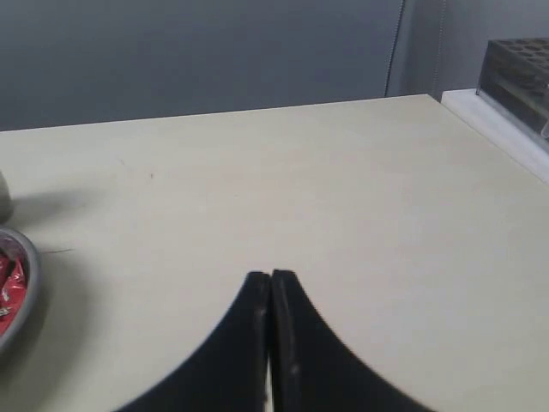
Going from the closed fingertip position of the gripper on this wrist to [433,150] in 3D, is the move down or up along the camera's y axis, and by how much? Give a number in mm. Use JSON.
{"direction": "up", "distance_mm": 80}

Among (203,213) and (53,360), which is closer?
(53,360)

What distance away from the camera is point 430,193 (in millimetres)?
471

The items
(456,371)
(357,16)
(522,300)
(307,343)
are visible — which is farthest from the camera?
(357,16)

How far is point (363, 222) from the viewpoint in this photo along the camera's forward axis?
432mm

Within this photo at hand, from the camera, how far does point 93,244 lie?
16.36 inches

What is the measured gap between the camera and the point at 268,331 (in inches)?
3.52

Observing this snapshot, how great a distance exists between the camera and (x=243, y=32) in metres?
0.876

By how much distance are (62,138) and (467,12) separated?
0.791 metres

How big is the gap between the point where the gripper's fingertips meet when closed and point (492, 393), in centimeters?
24.1

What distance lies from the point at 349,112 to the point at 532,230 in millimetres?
320

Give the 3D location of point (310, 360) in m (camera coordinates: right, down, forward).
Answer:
(0.007, 0.030, 0.073)

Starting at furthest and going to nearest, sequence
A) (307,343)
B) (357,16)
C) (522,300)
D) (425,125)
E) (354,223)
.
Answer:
1. (357,16)
2. (425,125)
3. (354,223)
4. (522,300)
5. (307,343)

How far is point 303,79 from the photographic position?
96.3cm

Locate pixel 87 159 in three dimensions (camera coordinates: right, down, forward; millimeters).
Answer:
(-242, -37, 556)

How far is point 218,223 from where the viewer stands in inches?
17.22

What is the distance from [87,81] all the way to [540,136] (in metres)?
0.790

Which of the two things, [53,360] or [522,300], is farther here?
[522,300]

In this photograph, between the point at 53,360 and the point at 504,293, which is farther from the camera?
the point at 504,293

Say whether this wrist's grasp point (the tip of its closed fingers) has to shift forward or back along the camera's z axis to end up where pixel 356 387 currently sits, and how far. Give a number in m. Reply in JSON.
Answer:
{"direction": "back", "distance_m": 0.055}

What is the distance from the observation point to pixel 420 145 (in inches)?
22.15

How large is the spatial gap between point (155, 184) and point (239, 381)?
1.493 ft

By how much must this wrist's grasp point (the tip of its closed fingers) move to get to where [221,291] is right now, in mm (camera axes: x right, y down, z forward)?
(-43, 56, 241)

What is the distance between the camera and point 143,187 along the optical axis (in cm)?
49.7

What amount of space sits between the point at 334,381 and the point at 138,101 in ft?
2.990

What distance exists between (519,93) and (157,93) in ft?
2.192

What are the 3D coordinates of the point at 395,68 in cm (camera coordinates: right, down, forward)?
(29.1, -28.4, 101.2)
